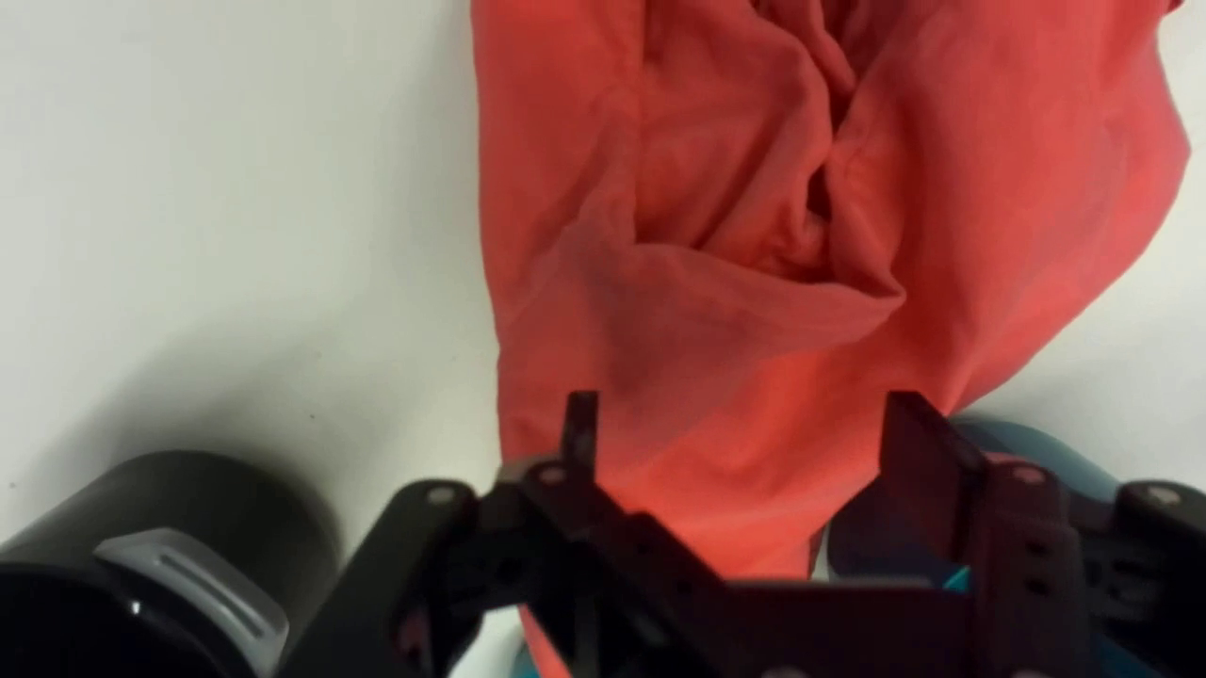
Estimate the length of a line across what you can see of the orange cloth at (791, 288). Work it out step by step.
Real size ≈ 18.1 cm
Endpoints: (489, 288), (1104, 288)
Apparent size = 1104 - 489 = 615 px
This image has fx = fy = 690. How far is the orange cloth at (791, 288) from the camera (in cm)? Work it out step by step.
Depth = focal length × real size / apparent size = 690 × 18.1 / 615 = 20.3 cm
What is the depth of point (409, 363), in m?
0.265
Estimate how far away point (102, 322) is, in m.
0.260
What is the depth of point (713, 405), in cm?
18.1
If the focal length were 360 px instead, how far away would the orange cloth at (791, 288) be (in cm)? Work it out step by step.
Depth = focal length × real size / apparent size = 360 × 18.1 / 615 = 10.6 cm
